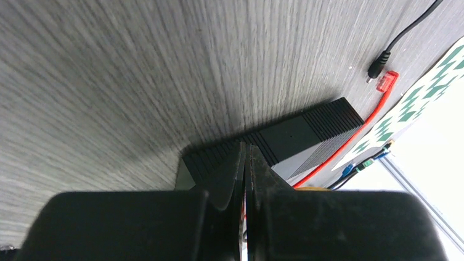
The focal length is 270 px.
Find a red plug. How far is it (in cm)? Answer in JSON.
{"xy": [390, 76], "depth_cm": 24.3}
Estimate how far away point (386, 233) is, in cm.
3.1
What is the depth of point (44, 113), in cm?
8.0
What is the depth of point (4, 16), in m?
0.057
